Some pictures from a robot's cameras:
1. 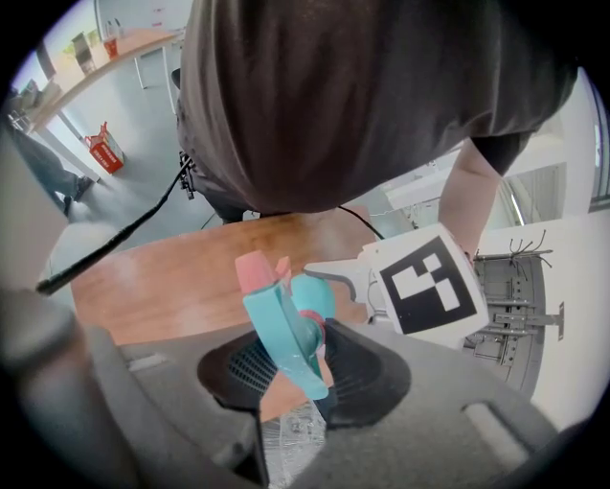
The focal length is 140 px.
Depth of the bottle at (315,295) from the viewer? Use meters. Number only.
0.18

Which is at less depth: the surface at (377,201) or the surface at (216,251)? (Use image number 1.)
surface at (216,251)

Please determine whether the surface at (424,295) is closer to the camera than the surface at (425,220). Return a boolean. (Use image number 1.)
true

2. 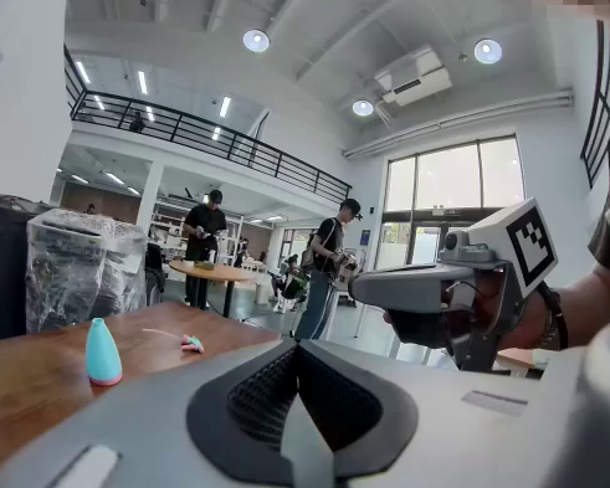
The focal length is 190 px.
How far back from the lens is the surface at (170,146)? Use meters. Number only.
2.85

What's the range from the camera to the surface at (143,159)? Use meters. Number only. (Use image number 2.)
2.67

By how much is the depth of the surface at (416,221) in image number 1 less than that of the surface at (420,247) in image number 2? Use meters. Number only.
1.84

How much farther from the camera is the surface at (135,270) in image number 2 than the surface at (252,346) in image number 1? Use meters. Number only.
0.60

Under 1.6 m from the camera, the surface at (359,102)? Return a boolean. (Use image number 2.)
false

